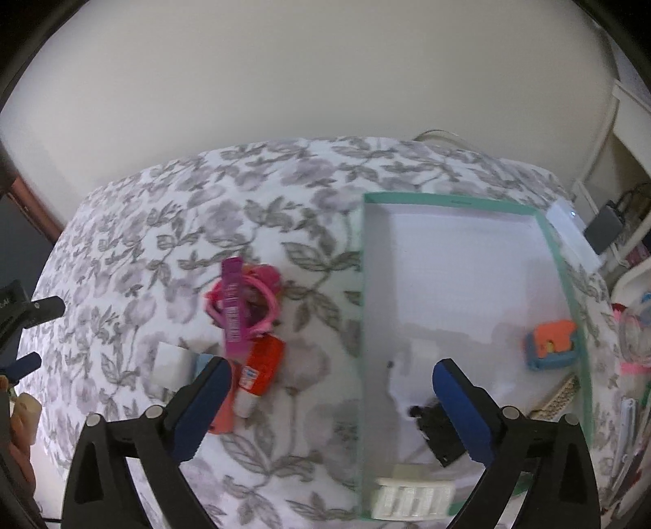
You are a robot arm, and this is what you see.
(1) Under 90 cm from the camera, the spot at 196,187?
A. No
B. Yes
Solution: B
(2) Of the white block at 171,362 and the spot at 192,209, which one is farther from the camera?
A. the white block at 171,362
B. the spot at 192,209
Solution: B
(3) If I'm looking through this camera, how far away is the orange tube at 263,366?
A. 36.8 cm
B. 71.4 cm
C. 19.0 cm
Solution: C
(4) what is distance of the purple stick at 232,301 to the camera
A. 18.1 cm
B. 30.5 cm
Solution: A
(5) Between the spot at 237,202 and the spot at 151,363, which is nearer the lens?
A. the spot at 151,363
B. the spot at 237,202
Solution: A
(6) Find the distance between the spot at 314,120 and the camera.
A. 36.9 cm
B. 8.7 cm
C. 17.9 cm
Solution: A
